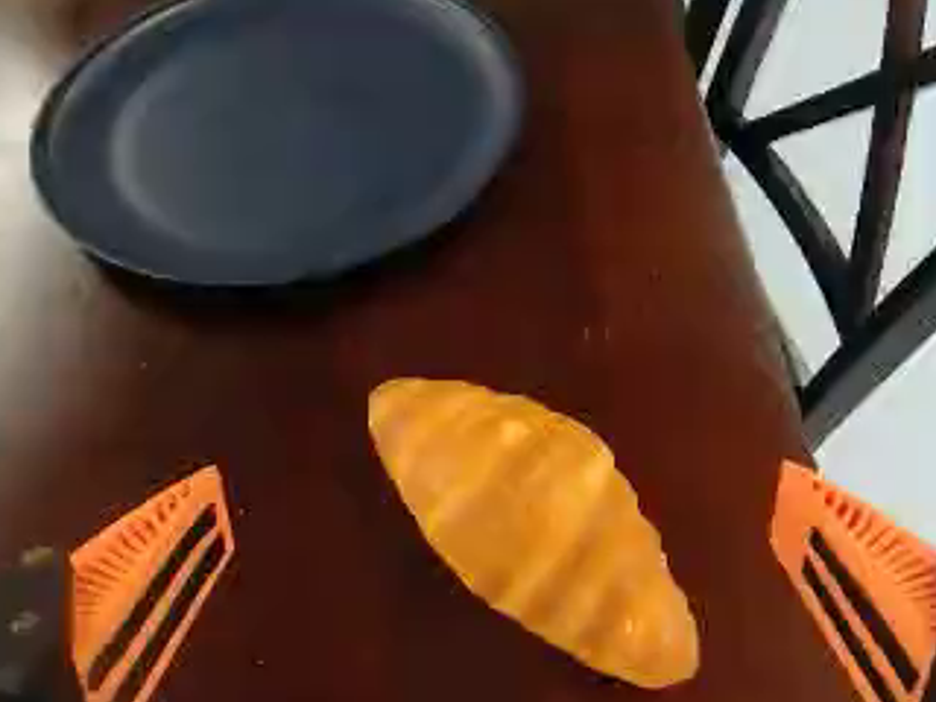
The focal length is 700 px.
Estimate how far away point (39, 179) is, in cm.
34.0
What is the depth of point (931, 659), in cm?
11.6
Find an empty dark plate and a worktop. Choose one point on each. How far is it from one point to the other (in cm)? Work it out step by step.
Empty dark plate: at (282, 136), depth: about 37.6 cm
Worktop: at (124, 346), depth: about 30.7 cm
Difference across the image: about 12.3 cm
Depth difference = 37.6 - 30.7 = 6.9 cm
Straight-line distance = sqrt(difference across the image^2 + depth difference^2) = sqrt(12.3^2 + 6.9^2) = 14.1 cm
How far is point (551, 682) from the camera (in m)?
0.230
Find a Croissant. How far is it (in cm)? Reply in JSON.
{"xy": [533, 527], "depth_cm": 21.7}
